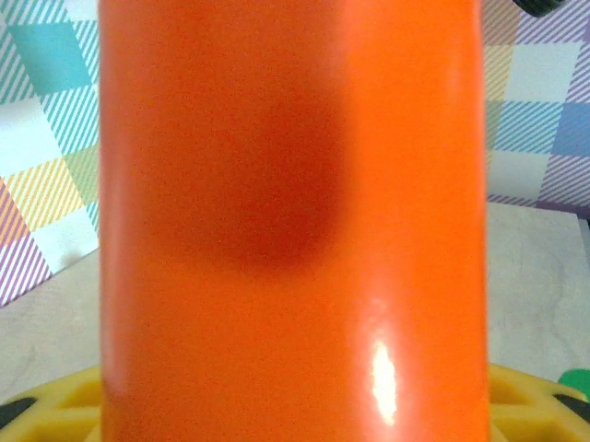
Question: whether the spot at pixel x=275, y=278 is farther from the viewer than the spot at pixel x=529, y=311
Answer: no

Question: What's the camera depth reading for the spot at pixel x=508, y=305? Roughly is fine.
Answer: 430 mm

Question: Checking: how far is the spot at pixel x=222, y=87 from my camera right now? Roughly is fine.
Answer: 45 mm

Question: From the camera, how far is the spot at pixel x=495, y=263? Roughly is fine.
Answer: 499 mm

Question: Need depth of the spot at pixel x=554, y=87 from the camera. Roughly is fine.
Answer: 577 mm

